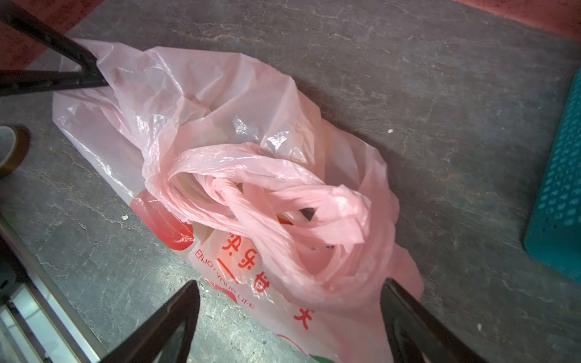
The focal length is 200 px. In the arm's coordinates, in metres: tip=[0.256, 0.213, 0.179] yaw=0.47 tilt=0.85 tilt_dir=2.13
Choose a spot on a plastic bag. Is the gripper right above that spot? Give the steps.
Plastic bag: pixel (216, 165)
Going straight down, the gripper lands at: (299, 273)
Error right in the image ≈ -0.054 m
Error up in the image ≈ 0.075 m
Image right, in the arm's axes = (cos(yaw), sin(yaw)) = (cos(0.47), sin(0.47)) = (0.892, 0.453)
Image up, in the arm's axes = (-sin(yaw), cos(yaw)) = (-0.453, 0.892)
Move = error right * image right + error up * image up = -0.054 * (0.892, 0.453) + 0.075 * (-0.453, 0.892) = (-0.082, 0.042) m
Goal = tip + move = (0.256, 0.213) + (-0.082, 0.042) = (0.174, 0.255) m
Distance to move = sqrt((-0.082)^2 + 0.042^2) = 0.092 m
Lined up (within 0.02 m)? 0.092 >= 0.02, so no
